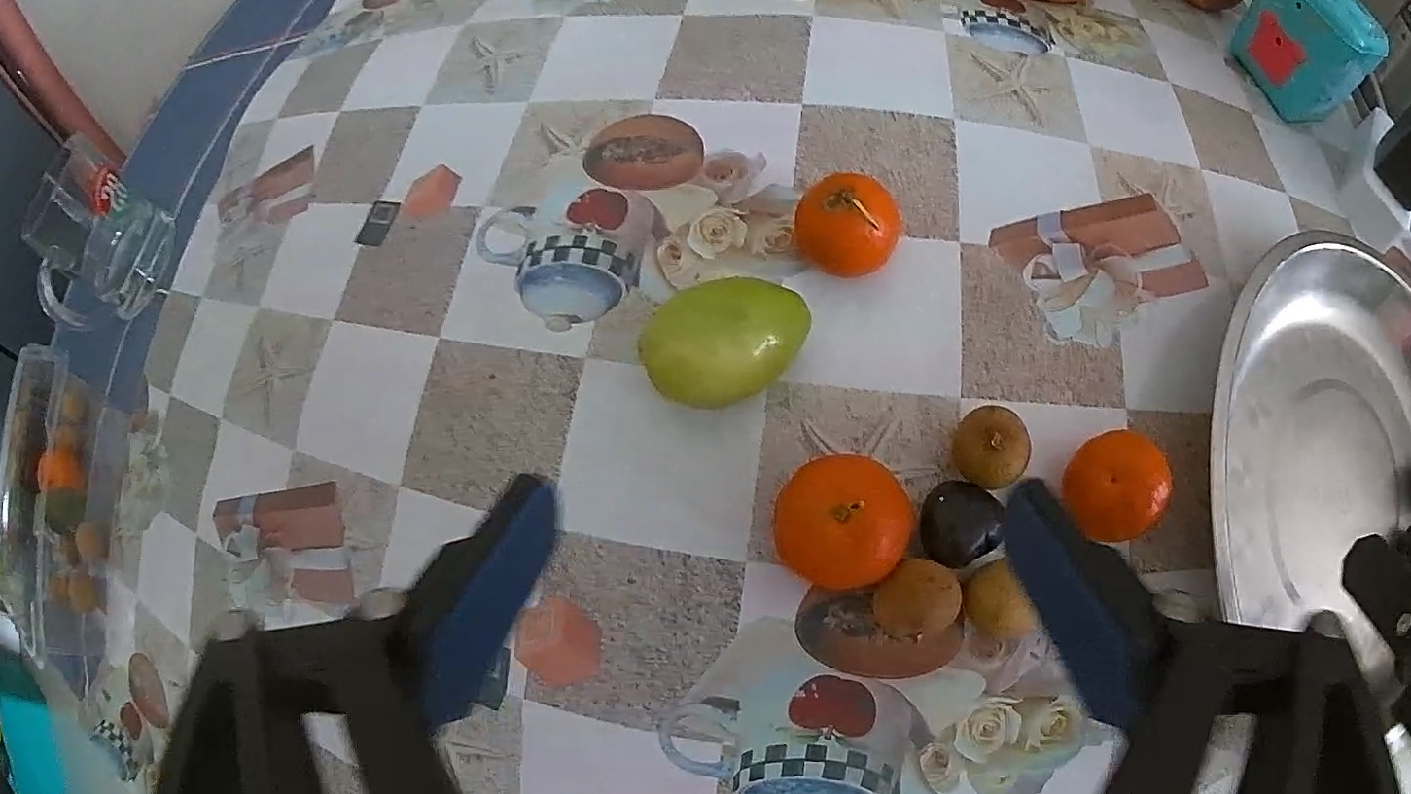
Query: Now find how far the steel plate near 1285,410 is from the orange near 841,516. Measure in m.
Result: 0.207 meters
Query: Set the gripper width for the green mango near 723,340: how wide is it? Measure in m.
Result: 0.037 meters
Query: the depth at the green mango near 723,340? Measure in m.
Result: 0.175 meters
Query: Measure longest side of the green mango near 723,340. Measure in m.
Result: 0.054 meters
